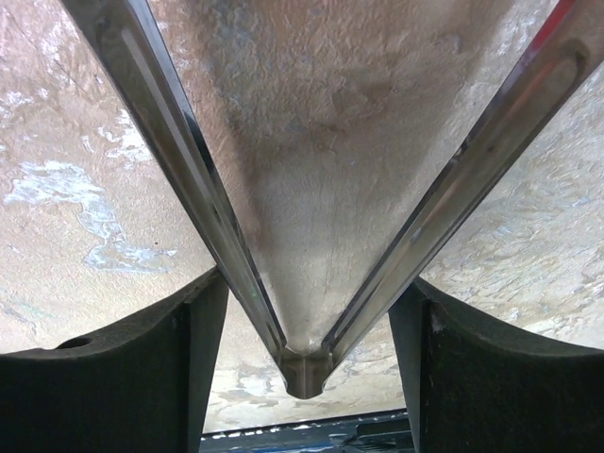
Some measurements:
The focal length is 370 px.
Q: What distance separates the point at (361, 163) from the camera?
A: It's about 10.8 cm away.
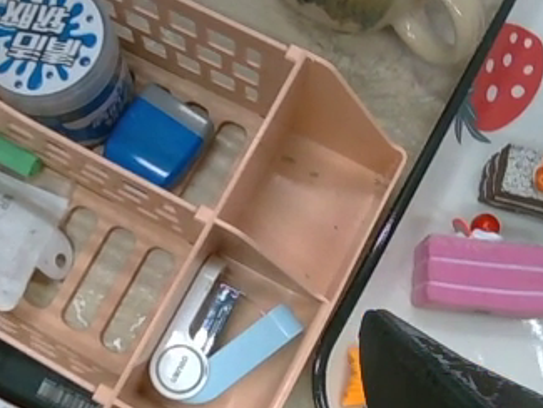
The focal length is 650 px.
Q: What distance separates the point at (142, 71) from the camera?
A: It's about 36.2 cm away.
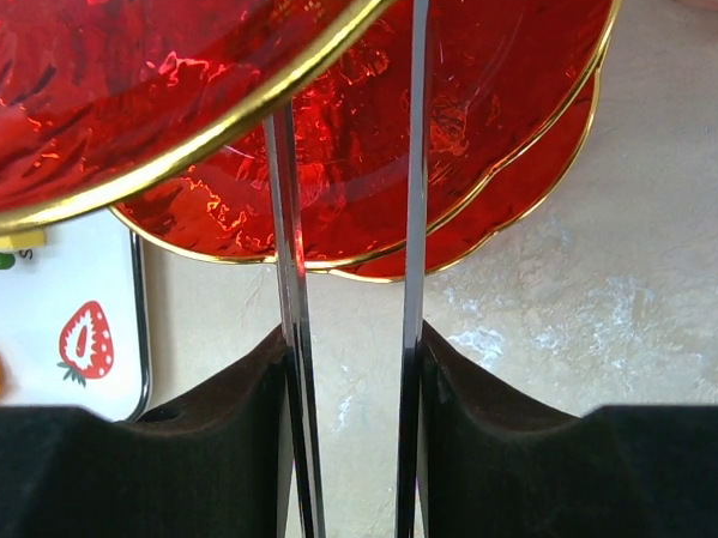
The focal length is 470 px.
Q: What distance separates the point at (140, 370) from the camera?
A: It's about 31.5 cm away.
